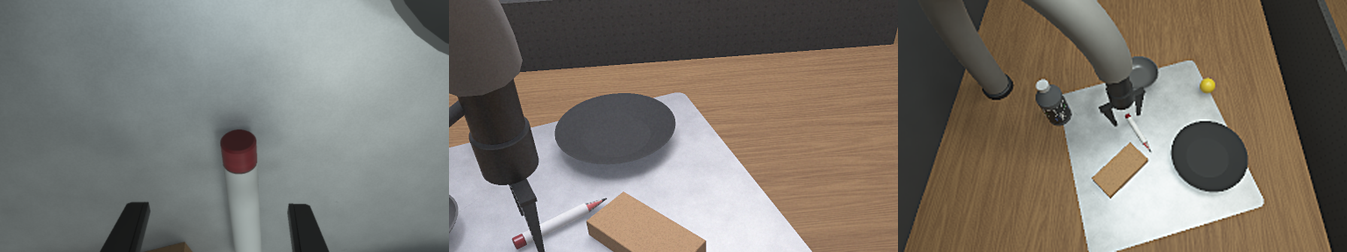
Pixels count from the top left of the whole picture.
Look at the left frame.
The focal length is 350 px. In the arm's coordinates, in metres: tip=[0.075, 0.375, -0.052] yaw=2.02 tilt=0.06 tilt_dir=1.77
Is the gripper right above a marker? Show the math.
Marker: at (243, 200)
Spot straight below the gripper: (219, 164)
Error right in the picture ≈ 0.011 m
Error up in the picture ≈ -0.007 m
Picture right, in the arm's axes = (cos(yaw), sin(yaw)) = (cos(2.02), sin(2.02)) = (-0.434, 0.901)
Picture up, in the arm's axes = (-sin(yaw), cos(yaw)) = (-0.901, -0.434)
Move = error right * picture right + error up * picture up = 0.011 * (-0.434, 0.901) + (-0.007) * (-0.901, -0.434) = (0.002, 0.013) m
Target = tip + move = (0.075, 0.375) + (0.002, 0.013) = (0.077, 0.388) m
Length of the move = sqrt(0.002^2 + 0.013^2) = 0.013 m
Lined up (within 0.02 m)? 0.013 < 0.02, so yes
